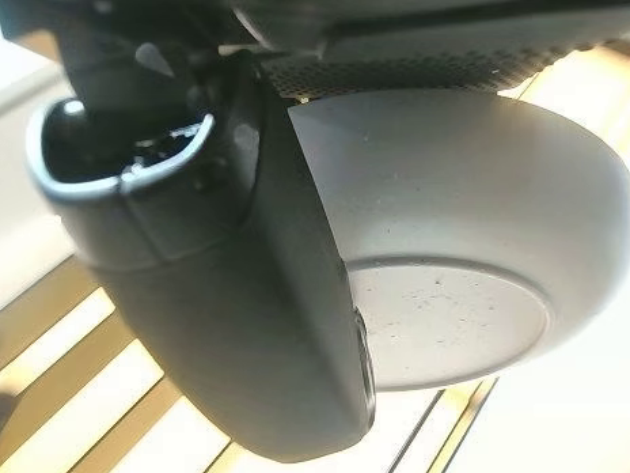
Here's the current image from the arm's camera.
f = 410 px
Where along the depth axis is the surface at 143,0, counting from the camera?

4.3cm

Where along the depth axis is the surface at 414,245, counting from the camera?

9.1cm

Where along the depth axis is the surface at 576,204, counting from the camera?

10.4cm

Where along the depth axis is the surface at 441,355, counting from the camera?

13.0cm

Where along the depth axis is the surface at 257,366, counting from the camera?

6.2cm

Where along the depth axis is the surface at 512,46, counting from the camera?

5.9cm

